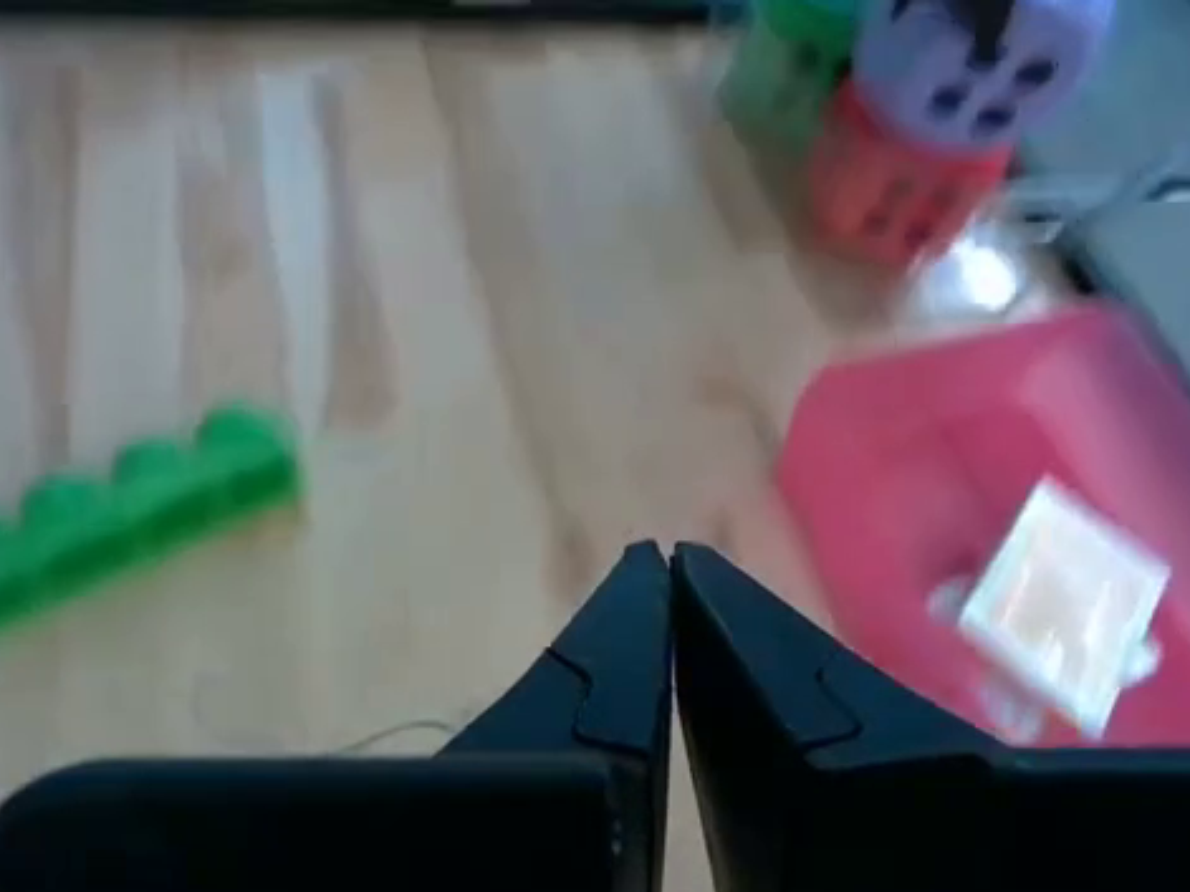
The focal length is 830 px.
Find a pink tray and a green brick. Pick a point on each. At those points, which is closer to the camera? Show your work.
Pink tray: at (933, 428), depth ≈ 42.2 cm
Green brick: at (97, 526), depth ≈ 28.6 cm
Depths: 28.6 < 42.2
Closer: green brick
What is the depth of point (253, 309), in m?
0.380
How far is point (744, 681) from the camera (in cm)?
7.2
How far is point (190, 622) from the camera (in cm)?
30.4
